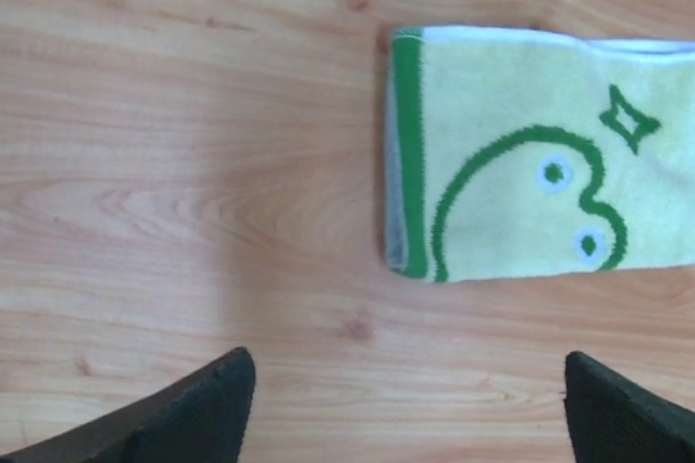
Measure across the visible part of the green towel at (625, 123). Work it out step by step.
Real size ≈ 12.1 cm
Opposite edges: (625, 41), (625, 267)
Size in the image = 267 - 41 = 226 px
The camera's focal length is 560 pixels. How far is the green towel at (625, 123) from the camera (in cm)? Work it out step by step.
Depth = focal length × real size / size in the image = 560 × 12.1 / 226 = 30.0 cm
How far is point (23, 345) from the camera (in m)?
0.253
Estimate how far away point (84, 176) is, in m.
0.242
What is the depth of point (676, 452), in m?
0.085
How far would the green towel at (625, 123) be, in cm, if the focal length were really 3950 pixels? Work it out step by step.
Depth = focal length × real size / size in the image = 3950 × 12.1 / 226 = 211.5 cm
